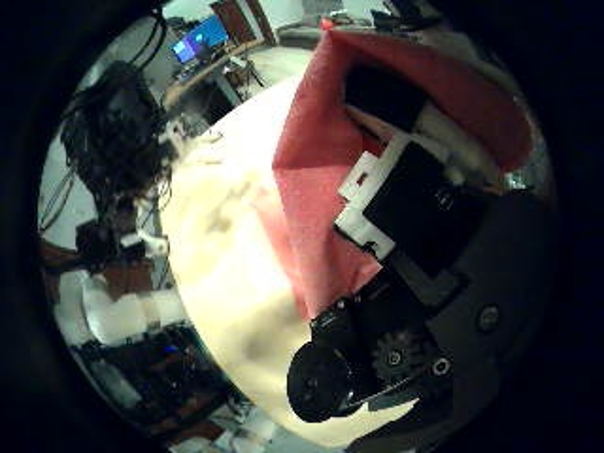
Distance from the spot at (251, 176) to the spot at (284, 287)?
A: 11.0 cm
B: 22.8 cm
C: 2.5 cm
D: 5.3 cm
B: 22.8 cm

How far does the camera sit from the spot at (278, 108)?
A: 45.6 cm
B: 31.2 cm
B: 31.2 cm

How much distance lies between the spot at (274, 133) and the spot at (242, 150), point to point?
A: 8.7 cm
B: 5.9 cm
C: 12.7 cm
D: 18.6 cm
A: 8.7 cm

